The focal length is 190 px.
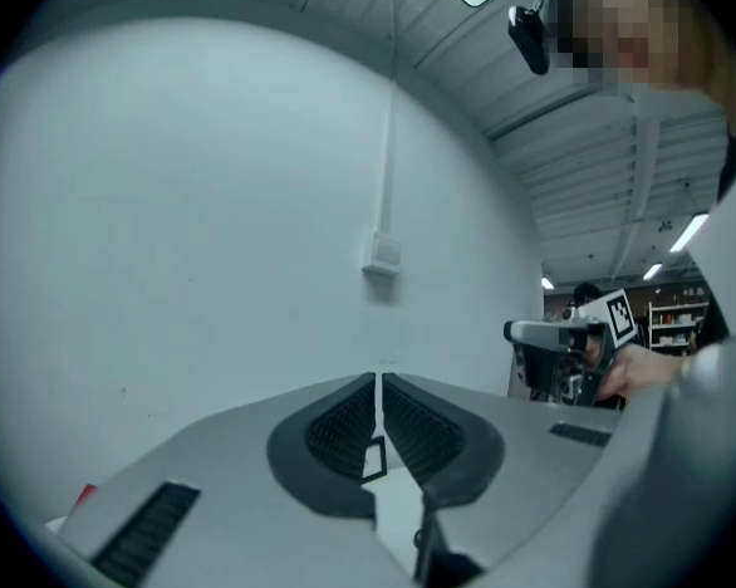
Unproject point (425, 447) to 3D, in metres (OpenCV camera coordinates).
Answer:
(0.025, 0.070, 0.071)

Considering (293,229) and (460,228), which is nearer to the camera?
(293,229)

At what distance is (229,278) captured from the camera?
1.013 ft

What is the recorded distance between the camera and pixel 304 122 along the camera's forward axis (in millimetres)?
376

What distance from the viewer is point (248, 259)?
12.84 inches

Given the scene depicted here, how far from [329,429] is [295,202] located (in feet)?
1.38

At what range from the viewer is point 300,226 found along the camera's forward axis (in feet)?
1.25

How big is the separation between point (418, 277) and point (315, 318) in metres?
0.32

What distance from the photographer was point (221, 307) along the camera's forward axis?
0.30 meters

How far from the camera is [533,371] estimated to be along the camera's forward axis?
19.2 cm

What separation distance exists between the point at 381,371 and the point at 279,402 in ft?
1.40

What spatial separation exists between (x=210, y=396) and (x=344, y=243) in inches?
16.79

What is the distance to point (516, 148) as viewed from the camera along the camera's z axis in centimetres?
94.8

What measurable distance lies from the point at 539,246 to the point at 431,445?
2.33 m

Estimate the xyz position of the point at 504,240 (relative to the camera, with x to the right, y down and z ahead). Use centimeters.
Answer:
(79.6, -30.4, 93.9)

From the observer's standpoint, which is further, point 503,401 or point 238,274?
point 238,274

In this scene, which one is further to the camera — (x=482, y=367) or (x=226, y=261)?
(x=482, y=367)

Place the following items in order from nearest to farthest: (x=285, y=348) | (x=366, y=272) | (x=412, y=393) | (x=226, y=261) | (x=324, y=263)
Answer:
(x=412, y=393) → (x=226, y=261) → (x=285, y=348) → (x=324, y=263) → (x=366, y=272)

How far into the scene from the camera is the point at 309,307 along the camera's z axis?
0.39 metres

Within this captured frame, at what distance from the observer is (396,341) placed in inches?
19.65

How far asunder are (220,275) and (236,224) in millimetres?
104

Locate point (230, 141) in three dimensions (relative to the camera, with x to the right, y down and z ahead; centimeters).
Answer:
(-30.7, -33.3, 29.1)

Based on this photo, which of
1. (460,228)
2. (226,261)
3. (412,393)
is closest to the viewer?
(412,393)
